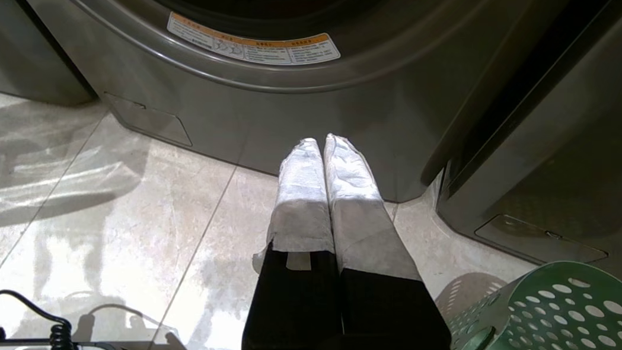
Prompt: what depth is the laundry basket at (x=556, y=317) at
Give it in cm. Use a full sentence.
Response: From where the picture was taken, the laundry basket at (x=556, y=317) is about 51.9 centimetres away.

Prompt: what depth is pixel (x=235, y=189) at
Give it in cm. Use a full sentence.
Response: From where the picture was taken, pixel (x=235, y=189) is about 78.3 centimetres away.

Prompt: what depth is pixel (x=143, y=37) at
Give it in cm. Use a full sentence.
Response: From where the picture was taken, pixel (x=143, y=37) is about 52.1 centimetres away.

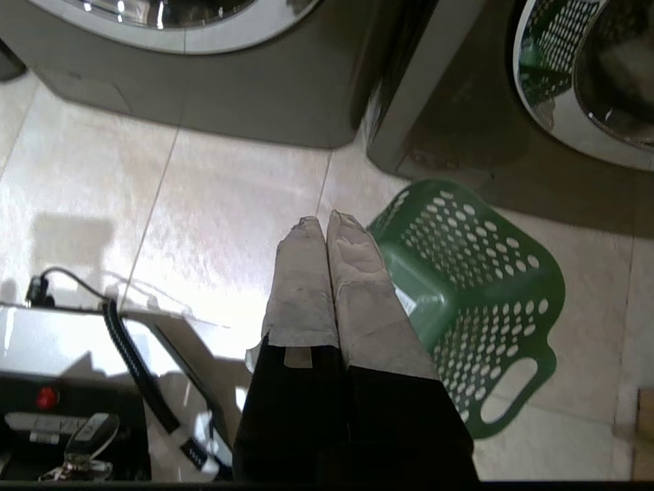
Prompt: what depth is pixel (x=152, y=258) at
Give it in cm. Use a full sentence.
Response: From where the picture was taken, pixel (x=152, y=258) is about 88.0 centimetres away.

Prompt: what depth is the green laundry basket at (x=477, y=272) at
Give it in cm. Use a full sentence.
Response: From where the picture was taken, the green laundry basket at (x=477, y=272) is about 80.6 centimetres away.

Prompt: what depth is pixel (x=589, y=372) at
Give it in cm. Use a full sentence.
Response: From where the picture was taken, pixel (x=589, y=372) is about 92.6 centimetres away.

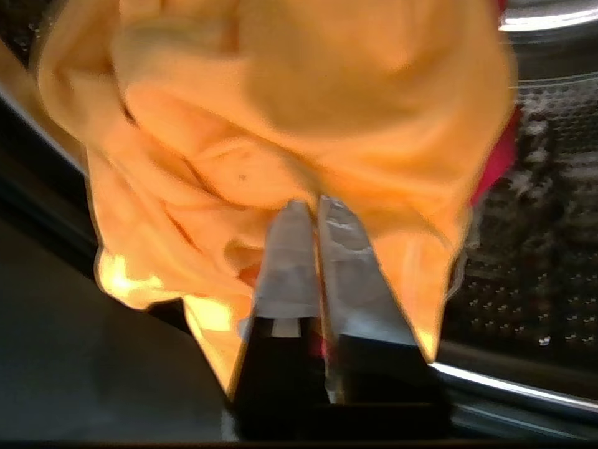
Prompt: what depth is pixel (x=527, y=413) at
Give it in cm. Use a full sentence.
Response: From where the picture was taken, pixel (x=527, y=413) is about 21.4 centimetres away.

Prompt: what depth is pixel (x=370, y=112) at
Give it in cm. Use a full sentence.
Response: From where the picture was taken, pixel (x=370, y=112) is about 14.7 centimetres away.

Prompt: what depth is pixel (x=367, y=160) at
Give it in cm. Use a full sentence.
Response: From where the picture was taken, pixel (x=367, y=160) is about 14.3 centimetres away.

